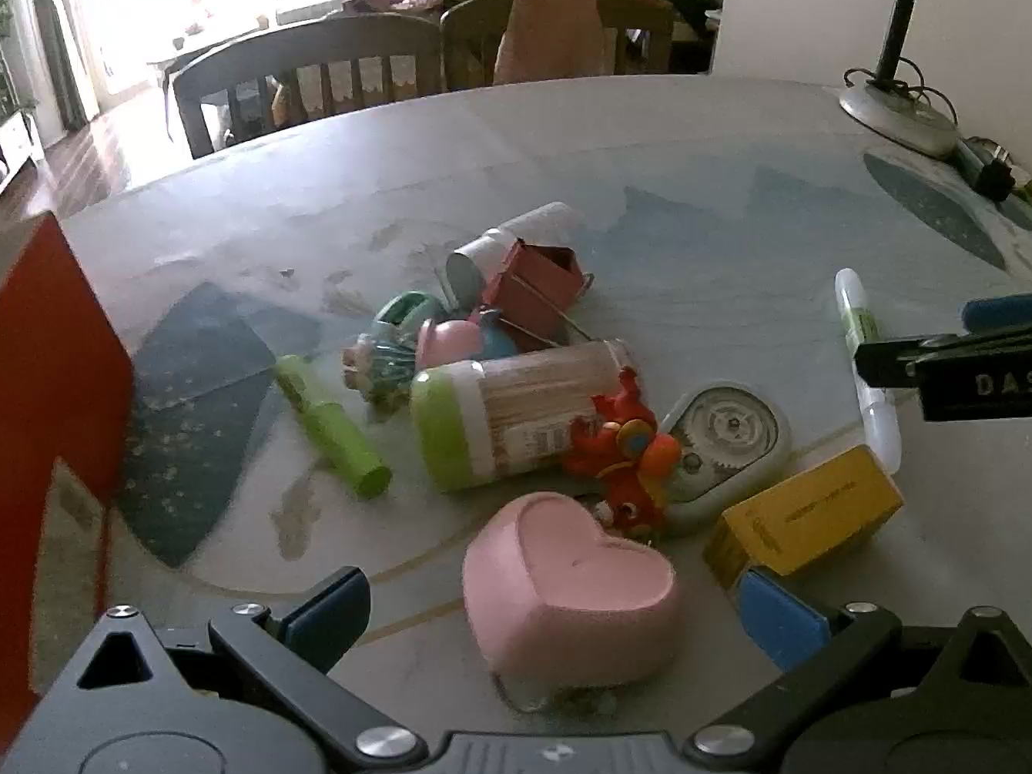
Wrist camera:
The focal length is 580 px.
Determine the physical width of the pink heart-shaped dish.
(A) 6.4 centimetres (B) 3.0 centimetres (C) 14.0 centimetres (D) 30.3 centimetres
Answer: A
